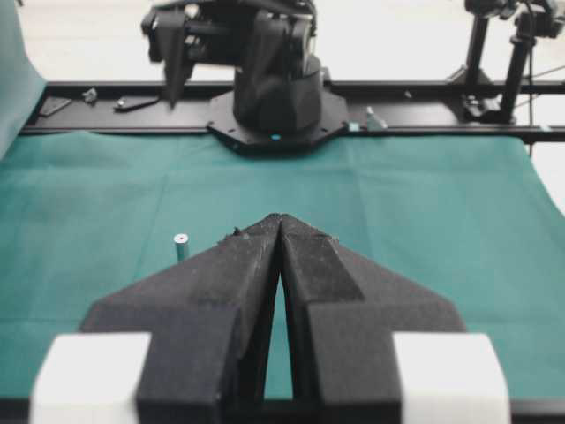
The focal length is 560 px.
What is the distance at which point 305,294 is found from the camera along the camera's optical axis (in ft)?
0.23

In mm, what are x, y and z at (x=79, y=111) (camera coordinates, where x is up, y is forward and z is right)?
(140, 814, -281)

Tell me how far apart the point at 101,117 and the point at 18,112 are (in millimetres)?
109

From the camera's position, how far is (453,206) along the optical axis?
2.056 feet

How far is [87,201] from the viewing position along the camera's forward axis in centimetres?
63.7

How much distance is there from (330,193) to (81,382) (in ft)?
1.97

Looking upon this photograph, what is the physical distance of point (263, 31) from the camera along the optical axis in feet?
1.40

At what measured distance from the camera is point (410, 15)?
295.3cm

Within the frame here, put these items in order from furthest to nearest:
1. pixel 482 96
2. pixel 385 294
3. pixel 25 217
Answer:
pixel 482 96 → pixel 25 217 → pixel 385 294

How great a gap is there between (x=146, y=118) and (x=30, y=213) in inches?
9.26

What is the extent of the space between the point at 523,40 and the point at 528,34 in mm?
12

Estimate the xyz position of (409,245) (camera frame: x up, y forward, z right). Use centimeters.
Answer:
(-3.8, 57.2, 13.9)

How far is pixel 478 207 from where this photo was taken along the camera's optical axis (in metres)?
0.63

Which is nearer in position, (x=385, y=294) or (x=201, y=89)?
(x=385, y=294)

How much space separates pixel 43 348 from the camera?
466mm

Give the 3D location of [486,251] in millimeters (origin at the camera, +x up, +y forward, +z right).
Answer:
(-43, 566, 216)

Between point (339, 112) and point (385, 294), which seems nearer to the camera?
point (385, 294)

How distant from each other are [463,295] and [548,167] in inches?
12.61

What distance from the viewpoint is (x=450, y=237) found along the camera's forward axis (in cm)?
58.4

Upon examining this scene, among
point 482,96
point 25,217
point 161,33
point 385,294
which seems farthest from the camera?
point 482,96

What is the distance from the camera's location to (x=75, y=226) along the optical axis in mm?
600

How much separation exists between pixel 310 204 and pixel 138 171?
21.7 cm
